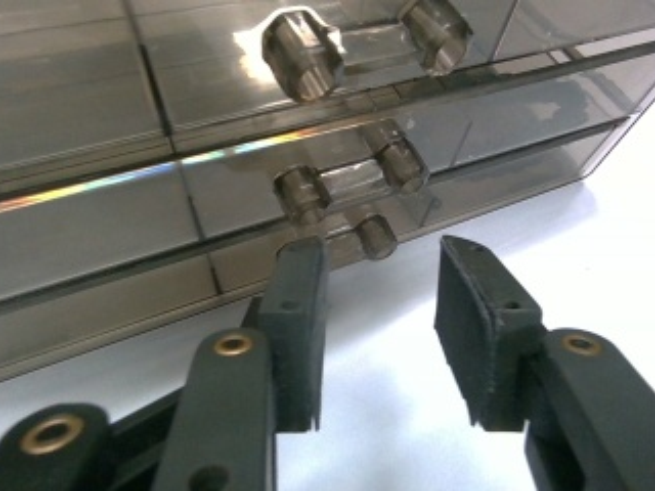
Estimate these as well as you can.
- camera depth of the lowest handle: 13.3 centimeters
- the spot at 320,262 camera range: 8.9 centimeters
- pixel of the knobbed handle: 348,187
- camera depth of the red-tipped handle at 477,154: not in the image
